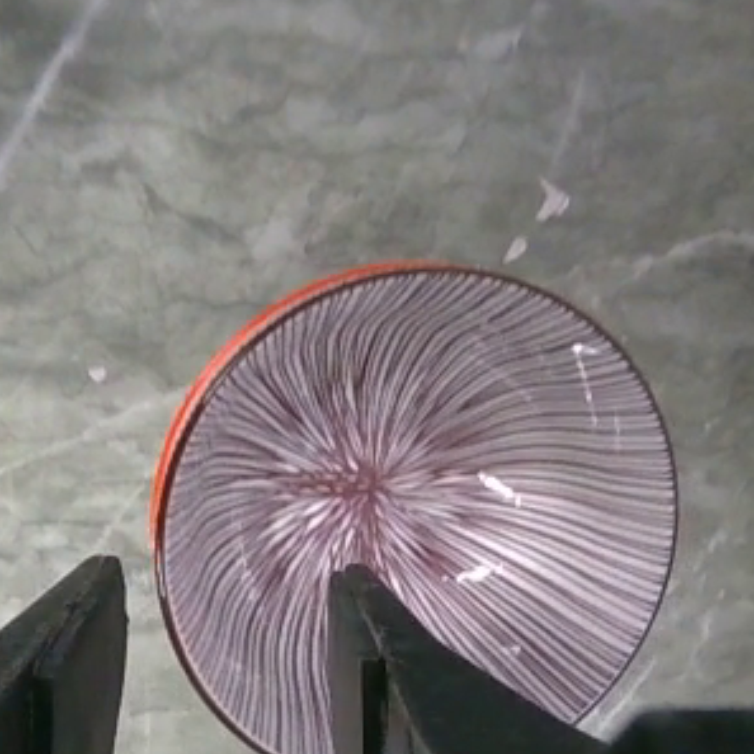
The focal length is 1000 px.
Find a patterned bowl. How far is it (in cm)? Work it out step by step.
Position in the image: (425, 422)
Opposite edges: (156, 571), (668, 444)
Size in the image = √((668 - 156)² + (571 - 444)²) = 528 px
Real size ≈ 11.5 cm
Distance = focal length × real size / size in the image = 1000 × 11.5 / 528 = 21.8 cm
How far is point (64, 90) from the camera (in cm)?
25.0
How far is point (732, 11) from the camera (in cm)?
26.9
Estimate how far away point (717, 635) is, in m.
0.302
